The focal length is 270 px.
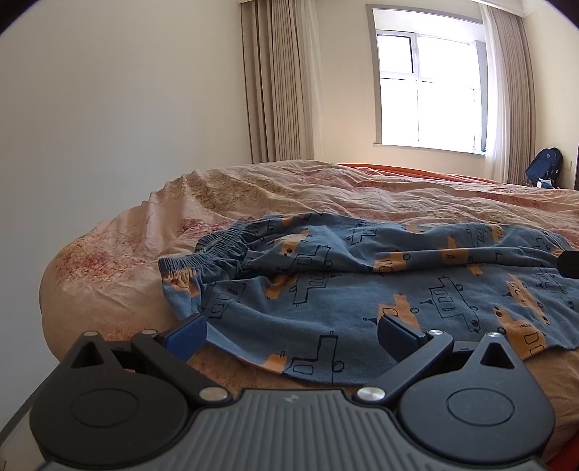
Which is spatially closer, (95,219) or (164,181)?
(95,219)

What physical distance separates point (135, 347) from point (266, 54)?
9.786 feet

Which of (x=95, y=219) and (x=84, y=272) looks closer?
(x=84, y=272)

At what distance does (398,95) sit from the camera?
2705 mm

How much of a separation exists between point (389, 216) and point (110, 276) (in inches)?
18.13

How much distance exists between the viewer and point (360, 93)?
233.1 centimetres

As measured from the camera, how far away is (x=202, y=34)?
157.7cm

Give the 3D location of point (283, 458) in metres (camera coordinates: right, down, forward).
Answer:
(-0.002, 0.039, 0.040)

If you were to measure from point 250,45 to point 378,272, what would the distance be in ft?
9.725

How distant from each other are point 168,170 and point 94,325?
162.6 centimetres

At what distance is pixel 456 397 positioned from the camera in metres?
0.051

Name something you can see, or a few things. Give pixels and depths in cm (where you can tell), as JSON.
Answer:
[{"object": "bed", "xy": [109, 254], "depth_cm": 35.2}, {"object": "bright window", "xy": [427, 87]}, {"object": "blue backpack", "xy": [545, 167]}]

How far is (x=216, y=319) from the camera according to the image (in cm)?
23.9

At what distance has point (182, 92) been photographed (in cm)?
157.4

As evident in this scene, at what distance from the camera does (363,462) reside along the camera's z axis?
3.8 cm

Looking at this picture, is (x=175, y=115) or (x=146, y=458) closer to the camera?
(x=146, y=458)

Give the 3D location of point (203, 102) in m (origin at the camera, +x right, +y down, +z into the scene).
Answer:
(-0.709, -1.188, 1.827)

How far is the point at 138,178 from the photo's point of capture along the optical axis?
1.352m
